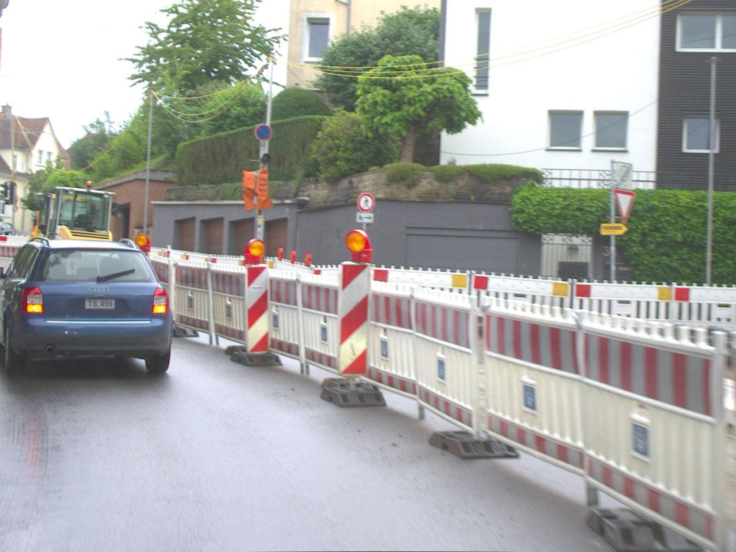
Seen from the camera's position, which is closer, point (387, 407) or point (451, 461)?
point (451, 461)

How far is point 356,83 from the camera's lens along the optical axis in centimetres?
5220

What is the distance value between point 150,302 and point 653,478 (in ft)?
28.9

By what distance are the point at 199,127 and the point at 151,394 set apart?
43291 millimetres

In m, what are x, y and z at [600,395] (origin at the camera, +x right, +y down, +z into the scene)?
(1.30, 0.66, 8.81)

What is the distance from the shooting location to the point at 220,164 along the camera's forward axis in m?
49.4

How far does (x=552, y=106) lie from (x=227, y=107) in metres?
16.4

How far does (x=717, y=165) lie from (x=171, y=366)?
78.8 ft

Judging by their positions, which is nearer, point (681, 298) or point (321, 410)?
point (321, 410)

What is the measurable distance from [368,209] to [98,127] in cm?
4427

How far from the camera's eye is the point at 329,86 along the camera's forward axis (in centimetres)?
5686

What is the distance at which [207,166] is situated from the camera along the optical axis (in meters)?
50.5

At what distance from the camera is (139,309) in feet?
51.7

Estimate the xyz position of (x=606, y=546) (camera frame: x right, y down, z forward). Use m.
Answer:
(1.19, 1.34, 7.89)

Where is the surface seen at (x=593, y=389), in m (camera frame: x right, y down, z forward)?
(1.28, 0.64, 8.94)

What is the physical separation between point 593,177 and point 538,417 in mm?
29103

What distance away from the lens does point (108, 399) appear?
46.9 feet

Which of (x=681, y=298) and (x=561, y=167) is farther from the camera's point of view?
(x=561, y=167)

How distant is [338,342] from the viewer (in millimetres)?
16099

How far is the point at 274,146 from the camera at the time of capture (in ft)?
146

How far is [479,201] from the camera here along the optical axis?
1423 inches

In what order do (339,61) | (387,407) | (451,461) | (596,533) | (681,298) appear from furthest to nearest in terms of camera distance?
(339,61) → (681,298) → (387,407) → (451,461) → (596,533)

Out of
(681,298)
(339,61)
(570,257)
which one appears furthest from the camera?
(339,61)
